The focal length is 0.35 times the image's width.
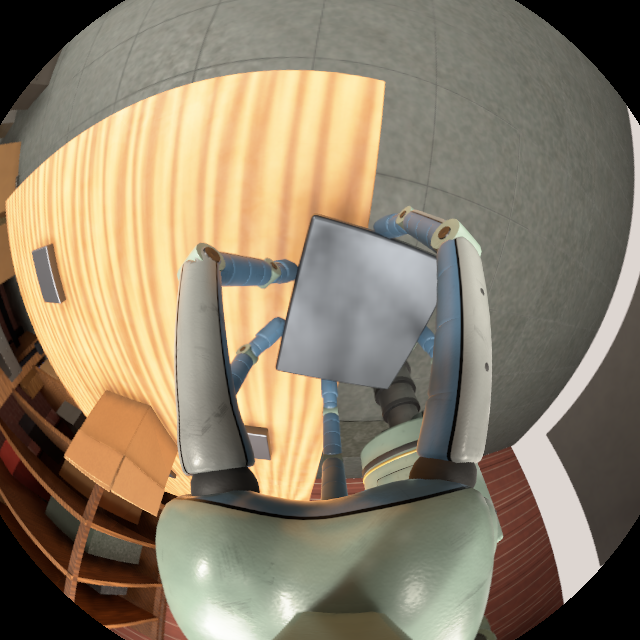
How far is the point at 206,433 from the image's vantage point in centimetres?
3.6

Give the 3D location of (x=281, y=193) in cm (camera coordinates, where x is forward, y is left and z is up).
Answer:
(21.7, 4.2, 13.8)

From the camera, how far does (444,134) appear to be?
27.92 inches

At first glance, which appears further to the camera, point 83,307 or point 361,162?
point 83,307

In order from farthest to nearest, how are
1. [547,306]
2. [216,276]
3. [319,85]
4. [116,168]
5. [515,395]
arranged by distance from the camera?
[515,395], [547,306], [116,168], [319,85], [216,276]

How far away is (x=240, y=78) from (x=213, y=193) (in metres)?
0.151

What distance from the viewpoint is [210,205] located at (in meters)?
0.218

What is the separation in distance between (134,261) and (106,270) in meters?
0.079

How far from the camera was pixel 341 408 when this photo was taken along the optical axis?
5.317ft

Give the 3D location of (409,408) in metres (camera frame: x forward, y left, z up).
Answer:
(0.581, -0.258, -0.255)

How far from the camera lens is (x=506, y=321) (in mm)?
1250

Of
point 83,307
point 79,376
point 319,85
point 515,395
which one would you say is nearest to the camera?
point 319,85

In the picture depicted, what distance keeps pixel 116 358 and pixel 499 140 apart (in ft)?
5.906

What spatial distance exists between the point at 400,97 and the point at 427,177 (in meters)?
0.431

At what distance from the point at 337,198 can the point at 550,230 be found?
5.840 ft

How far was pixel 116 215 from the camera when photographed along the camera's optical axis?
0.675 ft

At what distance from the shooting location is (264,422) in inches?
16.48

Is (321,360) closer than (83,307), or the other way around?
(321,360)

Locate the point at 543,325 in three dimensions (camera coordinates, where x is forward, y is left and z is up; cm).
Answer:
(128.0, -194.8, -4.8)

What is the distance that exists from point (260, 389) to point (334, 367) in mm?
227

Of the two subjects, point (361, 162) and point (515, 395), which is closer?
point (361, 162)

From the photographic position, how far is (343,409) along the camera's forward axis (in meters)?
1.628

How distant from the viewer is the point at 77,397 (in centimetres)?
45.7
